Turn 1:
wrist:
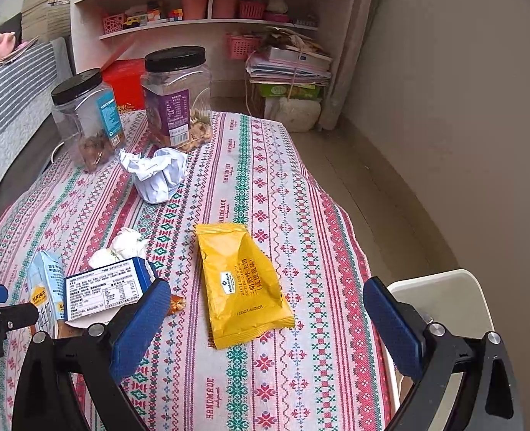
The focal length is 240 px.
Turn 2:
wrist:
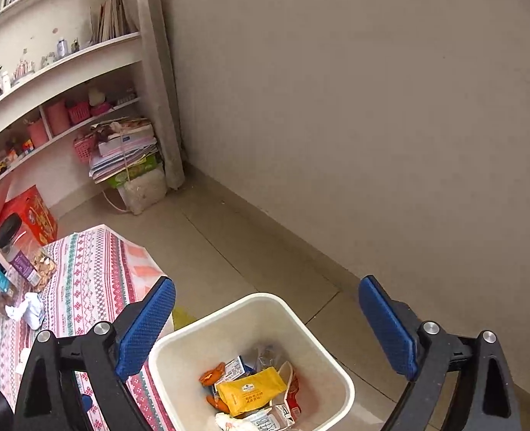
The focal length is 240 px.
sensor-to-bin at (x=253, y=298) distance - 343 millimetres.
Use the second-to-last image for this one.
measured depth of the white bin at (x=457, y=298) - 282 millimetres.
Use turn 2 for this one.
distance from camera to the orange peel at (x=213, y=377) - 387 millimetres.
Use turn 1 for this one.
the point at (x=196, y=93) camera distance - 310 millimetres.
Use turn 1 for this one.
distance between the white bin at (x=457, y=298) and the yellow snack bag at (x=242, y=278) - 359 millimetres.
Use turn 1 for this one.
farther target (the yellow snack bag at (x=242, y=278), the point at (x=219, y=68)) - The point at (x=219, y=68).
